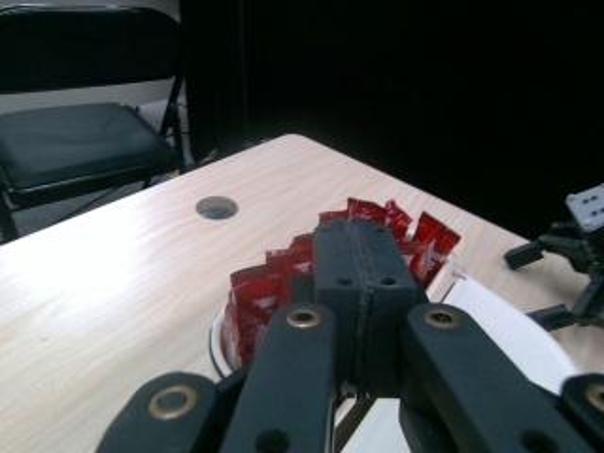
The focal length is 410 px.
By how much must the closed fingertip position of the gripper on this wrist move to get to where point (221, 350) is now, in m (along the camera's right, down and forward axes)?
(-0.047, 0.046, 0.065)

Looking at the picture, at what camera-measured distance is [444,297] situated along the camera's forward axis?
250mm

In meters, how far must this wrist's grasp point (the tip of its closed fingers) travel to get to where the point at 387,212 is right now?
0.139

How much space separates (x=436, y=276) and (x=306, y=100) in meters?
1.265

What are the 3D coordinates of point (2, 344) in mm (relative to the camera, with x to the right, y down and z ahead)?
(-229, 90, 315)

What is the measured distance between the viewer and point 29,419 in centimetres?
27.4

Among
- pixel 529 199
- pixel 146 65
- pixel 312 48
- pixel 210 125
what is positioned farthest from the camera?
pixel 210 125

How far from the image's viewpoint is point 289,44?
1365 mm

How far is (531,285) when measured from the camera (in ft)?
1.521

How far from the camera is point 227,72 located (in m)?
1.557

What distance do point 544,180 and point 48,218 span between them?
151.6 centimetres

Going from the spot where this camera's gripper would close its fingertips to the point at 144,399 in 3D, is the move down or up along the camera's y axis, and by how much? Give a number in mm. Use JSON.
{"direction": "down", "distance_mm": 16}

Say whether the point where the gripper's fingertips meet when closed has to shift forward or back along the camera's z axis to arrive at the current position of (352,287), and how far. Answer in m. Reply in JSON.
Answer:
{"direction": "back", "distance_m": 0.033}

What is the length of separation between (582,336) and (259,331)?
388 mm

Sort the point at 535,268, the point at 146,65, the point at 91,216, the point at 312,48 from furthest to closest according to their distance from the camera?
the point at 312,48 > the point at 146,65 > the point at 535,268 > the point at 91,216

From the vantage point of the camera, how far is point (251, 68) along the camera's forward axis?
59.79 inches

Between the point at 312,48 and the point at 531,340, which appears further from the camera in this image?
the point at 312,48

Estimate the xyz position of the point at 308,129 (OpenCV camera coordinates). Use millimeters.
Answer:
(25, -346, 1461)

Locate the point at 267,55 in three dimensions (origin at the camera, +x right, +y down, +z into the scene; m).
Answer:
(-0.122, -0.603, 1.446)

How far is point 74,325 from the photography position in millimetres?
337

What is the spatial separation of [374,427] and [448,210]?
44.7 centimetres

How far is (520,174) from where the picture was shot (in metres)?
1.013

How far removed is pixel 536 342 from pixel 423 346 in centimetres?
21.0

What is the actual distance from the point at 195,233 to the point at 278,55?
44.53 inches

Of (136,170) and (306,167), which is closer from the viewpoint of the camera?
(306,167)

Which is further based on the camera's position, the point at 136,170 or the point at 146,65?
the point at 136,170

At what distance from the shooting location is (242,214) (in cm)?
49.4
